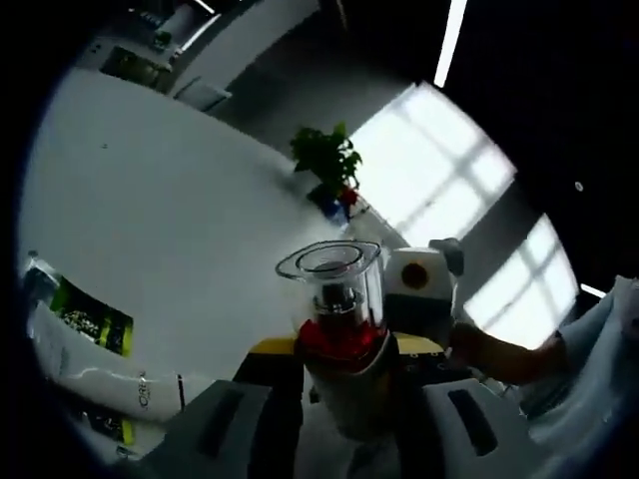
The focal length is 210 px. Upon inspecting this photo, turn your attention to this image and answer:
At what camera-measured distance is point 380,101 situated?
85.24 inches

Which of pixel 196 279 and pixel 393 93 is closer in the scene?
pixel 196 279

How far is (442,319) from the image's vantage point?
0.590 ft

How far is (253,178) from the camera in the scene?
25.01 inches

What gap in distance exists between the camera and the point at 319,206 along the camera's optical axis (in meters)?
1.086

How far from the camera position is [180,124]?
0.447 metres

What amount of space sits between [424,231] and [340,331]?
239.1 cm

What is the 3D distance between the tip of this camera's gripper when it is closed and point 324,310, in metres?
0.040

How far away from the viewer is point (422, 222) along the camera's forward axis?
7.436ft

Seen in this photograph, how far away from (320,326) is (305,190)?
0.929 m

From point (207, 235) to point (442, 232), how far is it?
7.838 feet

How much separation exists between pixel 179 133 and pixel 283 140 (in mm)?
2212

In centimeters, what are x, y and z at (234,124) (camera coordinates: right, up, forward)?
(-148.8, 169.0, 234.7)

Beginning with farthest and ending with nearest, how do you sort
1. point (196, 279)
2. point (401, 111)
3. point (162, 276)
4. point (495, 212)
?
point (401, 111) → point (495, 212) → point (196, 279) → point (162, 276)

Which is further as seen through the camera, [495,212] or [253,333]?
[495,212]

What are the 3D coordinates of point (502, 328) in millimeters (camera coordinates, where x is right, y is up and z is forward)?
(2150, -1116, 1998)

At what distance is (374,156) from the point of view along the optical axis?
7.518ft

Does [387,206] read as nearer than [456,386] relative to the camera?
No

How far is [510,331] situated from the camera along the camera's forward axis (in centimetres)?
194.8

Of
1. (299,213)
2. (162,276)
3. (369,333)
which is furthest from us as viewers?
(299,213)

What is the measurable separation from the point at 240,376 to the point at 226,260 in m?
0.250

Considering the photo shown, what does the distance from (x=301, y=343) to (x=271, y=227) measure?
16.63 inches

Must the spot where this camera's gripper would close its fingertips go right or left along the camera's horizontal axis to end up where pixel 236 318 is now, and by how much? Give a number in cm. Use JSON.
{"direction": "left", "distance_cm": 12.5}

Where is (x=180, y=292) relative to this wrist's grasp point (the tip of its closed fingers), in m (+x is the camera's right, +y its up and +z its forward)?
(-0.176, -0.004, 0.058)

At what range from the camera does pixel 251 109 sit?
2.277 meters

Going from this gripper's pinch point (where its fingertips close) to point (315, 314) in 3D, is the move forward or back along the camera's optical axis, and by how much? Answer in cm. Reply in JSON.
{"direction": "back", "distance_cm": 3.2}

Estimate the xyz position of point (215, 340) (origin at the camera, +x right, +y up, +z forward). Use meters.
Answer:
(-0.132, -0.103, 0.178)
